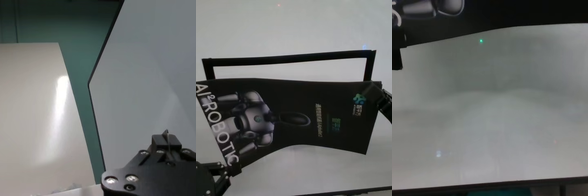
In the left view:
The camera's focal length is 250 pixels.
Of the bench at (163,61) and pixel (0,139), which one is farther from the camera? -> pixel (0,139)
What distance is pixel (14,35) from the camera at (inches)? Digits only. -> 71.1
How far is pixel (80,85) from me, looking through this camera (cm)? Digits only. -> 173.8
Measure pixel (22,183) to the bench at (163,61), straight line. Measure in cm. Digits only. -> 93.9
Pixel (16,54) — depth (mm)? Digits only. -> 1597
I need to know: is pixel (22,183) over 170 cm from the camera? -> no
